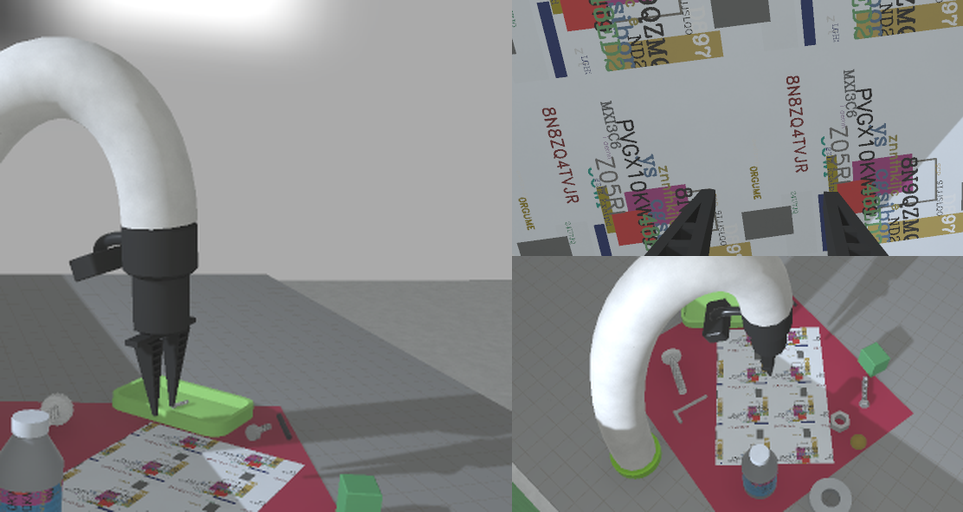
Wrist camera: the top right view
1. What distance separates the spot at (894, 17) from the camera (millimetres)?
225 mm.
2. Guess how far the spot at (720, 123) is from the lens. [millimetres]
239 mm.
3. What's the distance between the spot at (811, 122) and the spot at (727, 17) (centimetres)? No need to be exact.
5 cm.
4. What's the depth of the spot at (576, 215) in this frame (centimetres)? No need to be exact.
25 cm.
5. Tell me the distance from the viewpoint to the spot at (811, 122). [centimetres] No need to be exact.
24 cm.
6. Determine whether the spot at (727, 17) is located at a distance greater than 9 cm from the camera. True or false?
True.
